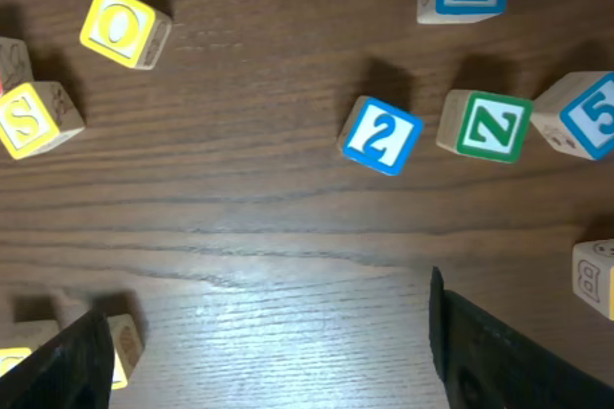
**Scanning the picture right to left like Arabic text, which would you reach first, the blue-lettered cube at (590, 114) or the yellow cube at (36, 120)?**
The blue-lettered cube.

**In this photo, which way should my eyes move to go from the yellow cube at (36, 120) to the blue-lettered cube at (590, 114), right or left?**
Right.

